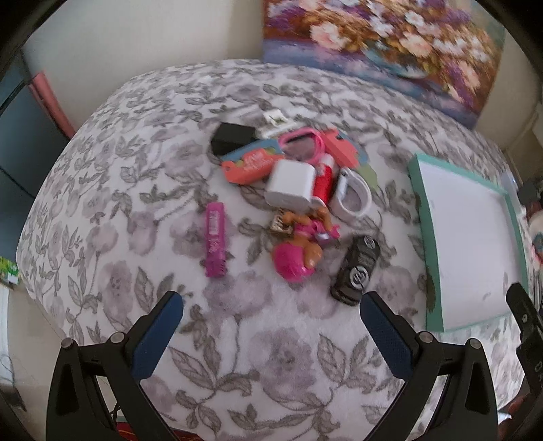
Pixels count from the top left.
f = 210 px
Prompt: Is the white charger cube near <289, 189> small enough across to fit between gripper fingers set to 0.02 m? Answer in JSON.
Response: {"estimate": false}

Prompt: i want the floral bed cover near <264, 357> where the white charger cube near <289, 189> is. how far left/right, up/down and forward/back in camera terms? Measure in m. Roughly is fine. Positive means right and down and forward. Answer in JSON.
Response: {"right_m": 0.02, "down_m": -0.16, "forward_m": 0.02}

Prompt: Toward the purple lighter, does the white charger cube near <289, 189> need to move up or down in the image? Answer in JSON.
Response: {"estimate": "down"}

